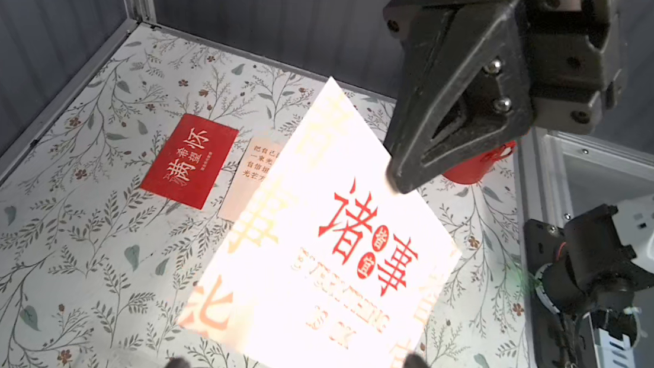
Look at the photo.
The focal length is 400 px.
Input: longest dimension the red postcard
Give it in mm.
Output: 137
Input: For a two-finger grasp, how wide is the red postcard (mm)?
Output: 92
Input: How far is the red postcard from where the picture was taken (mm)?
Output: 589
